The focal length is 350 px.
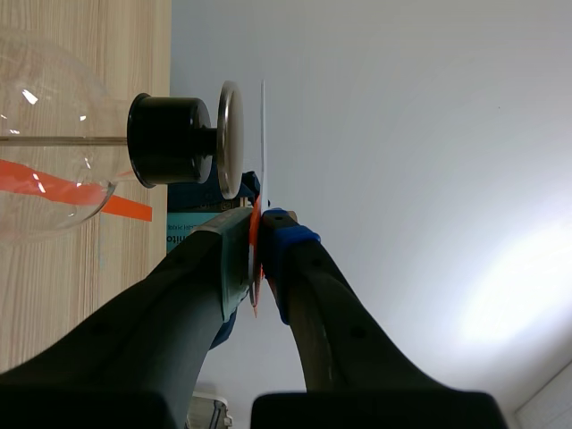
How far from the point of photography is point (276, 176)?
42.83 inches

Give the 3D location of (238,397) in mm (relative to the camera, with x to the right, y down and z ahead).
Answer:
(-311, 1079, 2022)

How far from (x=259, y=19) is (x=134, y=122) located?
819 mm

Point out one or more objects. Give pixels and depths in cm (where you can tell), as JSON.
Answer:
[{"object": "metal top disc", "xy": [229, 138], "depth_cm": 13.5}, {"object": "plate", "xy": [263, 134]}, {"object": "black stopper", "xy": [171, 139], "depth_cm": 13.1}]

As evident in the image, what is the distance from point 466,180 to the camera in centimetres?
109.5

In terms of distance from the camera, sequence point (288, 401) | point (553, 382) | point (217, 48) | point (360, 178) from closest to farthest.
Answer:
point (288, 401) < point (217, 48) < point (360, 178) < point (553, 382)

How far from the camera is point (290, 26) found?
0.838 m

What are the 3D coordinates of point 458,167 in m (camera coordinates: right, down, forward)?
(0.515, -0.139, 1.068)

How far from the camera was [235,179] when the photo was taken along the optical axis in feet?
0.497

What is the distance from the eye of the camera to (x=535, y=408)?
201.9cm

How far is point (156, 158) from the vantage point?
0.134 m

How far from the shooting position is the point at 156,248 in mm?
482

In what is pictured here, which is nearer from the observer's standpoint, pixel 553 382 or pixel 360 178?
pixel 360 178

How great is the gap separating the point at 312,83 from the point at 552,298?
1381mm

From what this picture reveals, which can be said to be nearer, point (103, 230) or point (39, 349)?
point (39, 349)

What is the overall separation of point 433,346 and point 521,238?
2.426 feet

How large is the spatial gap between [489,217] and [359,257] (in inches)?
18.31

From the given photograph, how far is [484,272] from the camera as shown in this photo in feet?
4.453
